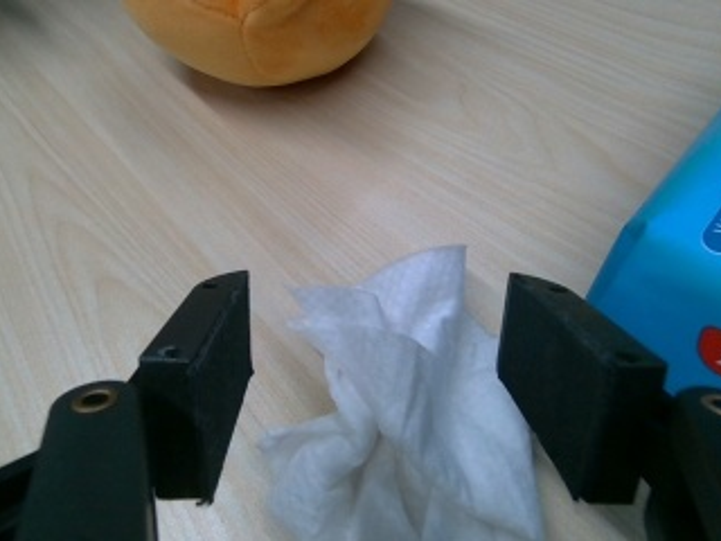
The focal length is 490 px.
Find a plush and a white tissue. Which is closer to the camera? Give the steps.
Plush: pixel (257, 41), depth ≈ 19.6 cm
White tissue: pixel (404, 467), depth ≈ 12.6 cm
Depths: 12.6 < 19.6
Closer: white tissue
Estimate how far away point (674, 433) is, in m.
0.062
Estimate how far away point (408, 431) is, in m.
0.119
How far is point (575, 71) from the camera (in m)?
0.228
